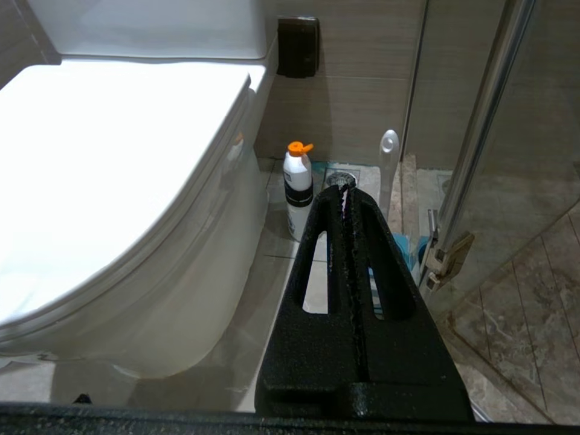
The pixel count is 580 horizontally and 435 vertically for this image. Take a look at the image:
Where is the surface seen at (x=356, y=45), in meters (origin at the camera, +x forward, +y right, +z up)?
(0.828, 0.142, 0.371)

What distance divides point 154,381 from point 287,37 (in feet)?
2.322

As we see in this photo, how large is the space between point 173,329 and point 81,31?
0.545 m

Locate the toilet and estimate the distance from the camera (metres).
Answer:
(72, 180), 0.461 metres

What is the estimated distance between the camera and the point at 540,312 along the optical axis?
0.688m

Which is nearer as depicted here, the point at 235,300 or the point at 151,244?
the point at 151,244

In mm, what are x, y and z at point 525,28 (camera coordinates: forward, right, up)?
(280, 175, 140)

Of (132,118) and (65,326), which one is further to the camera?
(132,118)

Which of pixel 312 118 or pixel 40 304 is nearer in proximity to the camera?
pixel 40 304

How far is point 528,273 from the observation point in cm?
74.2

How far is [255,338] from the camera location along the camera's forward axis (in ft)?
2.349

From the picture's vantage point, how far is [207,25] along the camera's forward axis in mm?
650

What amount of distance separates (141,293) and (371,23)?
2.267 ft

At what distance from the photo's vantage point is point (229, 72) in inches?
24.04

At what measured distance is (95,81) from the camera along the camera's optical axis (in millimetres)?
623

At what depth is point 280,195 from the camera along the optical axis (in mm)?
966

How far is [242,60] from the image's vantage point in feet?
2.241

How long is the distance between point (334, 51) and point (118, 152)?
549mm

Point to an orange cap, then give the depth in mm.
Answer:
[296,149], 734 mm
